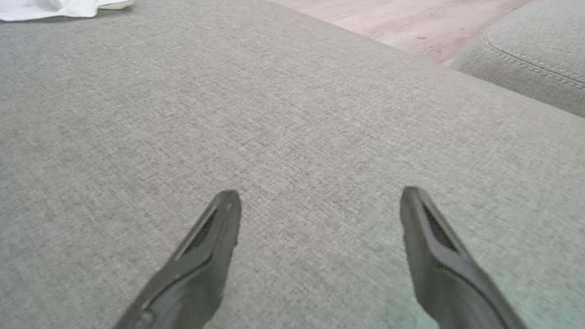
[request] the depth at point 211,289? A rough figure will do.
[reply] 9cm.
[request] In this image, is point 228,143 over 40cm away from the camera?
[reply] Nope.
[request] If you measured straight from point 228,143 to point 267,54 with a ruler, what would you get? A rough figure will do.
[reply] 10cm.
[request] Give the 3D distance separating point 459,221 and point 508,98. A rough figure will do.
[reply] 12cm.
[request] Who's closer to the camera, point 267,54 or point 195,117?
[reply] Point 195,117.
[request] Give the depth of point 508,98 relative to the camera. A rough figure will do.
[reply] 22cm.
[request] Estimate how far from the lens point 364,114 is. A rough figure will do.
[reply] 19cm.
